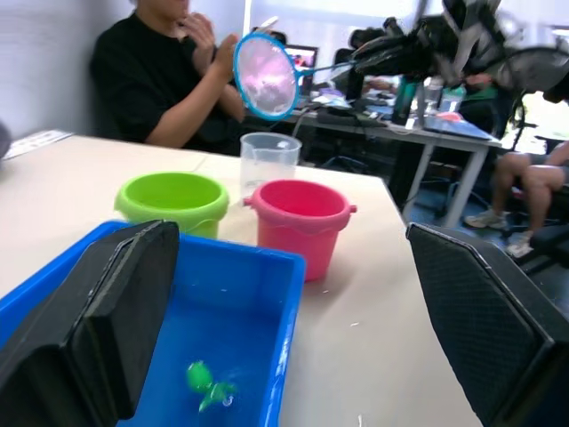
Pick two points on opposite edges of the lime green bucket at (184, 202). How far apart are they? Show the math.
Real size ≈ 11.7 cm
Edges: (120, 188), (226, 211)
Apparent size = √((226 - 120)² + (211 - 188)²) = 108 px
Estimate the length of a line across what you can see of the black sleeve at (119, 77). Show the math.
Real size ≈ 25.6 cm
Edges: (98, 41), (151, 131)
Apparent size = √((151 - 98)² + (131 - 41)²) = 104 px
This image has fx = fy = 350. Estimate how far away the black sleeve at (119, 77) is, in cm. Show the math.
Depth = focal length · real size / apparent size = 350 · 25.6 / 104 = 86.2 cm
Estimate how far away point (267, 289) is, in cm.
33.6
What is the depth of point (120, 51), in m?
0.88
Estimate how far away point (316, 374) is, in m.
0.31
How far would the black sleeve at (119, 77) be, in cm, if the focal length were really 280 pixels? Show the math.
Depth = focal length · real size / apparent size = 280 · 25.6 / 104 = 68.9 cm
